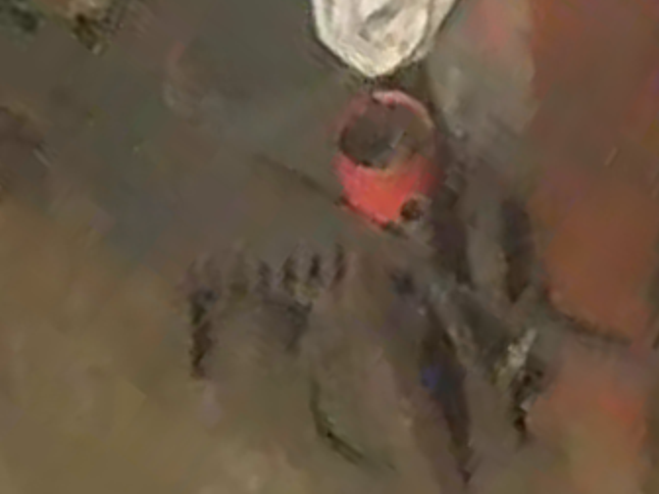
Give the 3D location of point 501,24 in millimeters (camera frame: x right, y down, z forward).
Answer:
(105, -137, 955)

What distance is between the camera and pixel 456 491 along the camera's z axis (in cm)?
146.9

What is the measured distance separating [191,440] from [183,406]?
0.033 metres

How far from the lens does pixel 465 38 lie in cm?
97.8

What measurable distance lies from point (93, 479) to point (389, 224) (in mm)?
688

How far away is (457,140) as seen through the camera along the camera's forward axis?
103.0 centimetres

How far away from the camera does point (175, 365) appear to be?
1.564 metres

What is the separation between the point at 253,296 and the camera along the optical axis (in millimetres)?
1566

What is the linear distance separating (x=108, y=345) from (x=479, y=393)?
373mm

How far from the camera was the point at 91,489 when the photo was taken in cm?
160.7

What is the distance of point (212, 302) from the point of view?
1.561 meters

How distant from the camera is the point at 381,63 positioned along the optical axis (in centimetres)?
96.7

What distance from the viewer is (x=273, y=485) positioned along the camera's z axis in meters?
1.527

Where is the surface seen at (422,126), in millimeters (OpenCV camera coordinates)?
(60, -78, 1014)

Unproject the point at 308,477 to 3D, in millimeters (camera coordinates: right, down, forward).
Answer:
(-18, 219, 1516)
